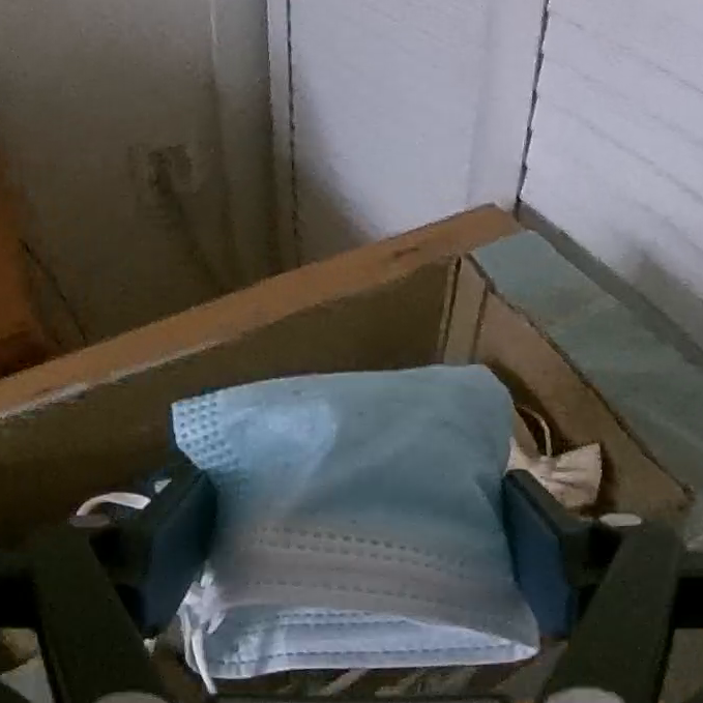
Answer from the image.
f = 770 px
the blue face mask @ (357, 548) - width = 49 millimetres
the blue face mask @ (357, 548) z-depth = 122 millimetres
